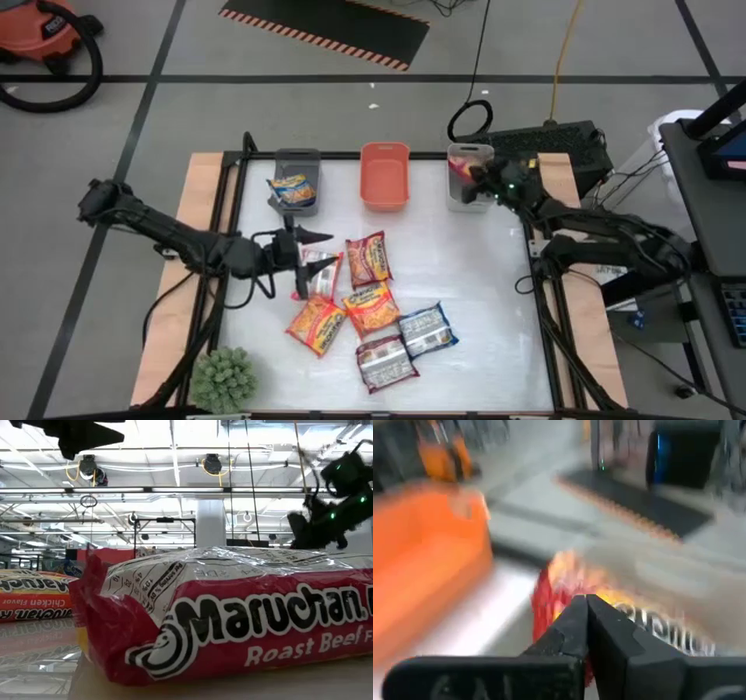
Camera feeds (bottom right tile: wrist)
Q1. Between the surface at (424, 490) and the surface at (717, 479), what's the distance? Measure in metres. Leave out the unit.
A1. 2.35

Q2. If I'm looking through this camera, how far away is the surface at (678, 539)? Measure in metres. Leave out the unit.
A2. 1.60

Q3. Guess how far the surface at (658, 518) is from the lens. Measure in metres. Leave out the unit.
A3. 1.79

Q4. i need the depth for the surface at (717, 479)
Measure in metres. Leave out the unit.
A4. 2.05

